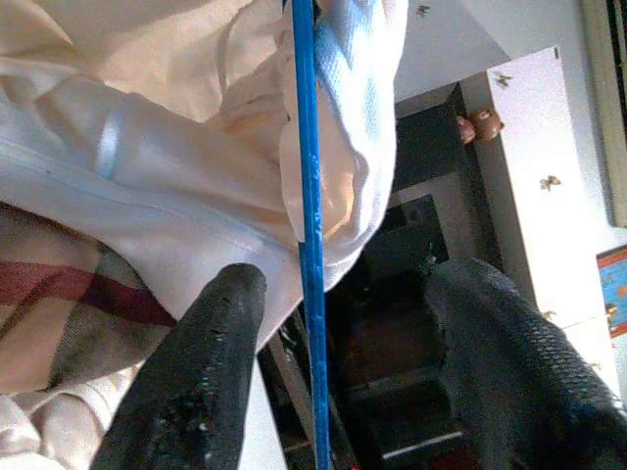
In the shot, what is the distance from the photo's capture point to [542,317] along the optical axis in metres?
0.072

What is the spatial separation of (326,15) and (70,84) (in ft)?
0.444

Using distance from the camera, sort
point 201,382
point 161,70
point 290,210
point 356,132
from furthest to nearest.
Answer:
point 161,70, point 290,210, point 356,132, point 201,382

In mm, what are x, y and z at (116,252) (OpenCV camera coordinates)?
(-79, 9, 157)

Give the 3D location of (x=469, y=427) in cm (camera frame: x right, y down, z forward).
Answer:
(3.3, 4.2, 8.2)

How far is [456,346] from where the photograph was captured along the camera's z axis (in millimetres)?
90

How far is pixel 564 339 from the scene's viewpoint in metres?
0.067

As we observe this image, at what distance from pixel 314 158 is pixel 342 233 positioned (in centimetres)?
4.1

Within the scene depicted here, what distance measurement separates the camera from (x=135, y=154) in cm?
15.3

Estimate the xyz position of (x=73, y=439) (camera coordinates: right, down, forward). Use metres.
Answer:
(-0.097, 0.085, 0.158)

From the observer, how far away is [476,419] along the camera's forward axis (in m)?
0.080

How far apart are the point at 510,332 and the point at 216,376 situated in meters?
0.052

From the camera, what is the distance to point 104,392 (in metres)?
0.168

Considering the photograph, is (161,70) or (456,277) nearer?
(456,277)

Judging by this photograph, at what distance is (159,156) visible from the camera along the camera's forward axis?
0.153 m

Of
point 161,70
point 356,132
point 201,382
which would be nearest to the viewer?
point 201,382

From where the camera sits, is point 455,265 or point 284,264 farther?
point 284,264

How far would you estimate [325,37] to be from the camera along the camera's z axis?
0.262ft

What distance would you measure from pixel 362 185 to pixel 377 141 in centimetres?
1.2

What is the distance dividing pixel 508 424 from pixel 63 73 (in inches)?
7.88

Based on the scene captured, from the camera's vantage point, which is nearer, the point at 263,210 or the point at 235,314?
the point at 235,314

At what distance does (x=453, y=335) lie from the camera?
3.59 inches

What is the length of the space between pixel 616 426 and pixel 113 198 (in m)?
0.161
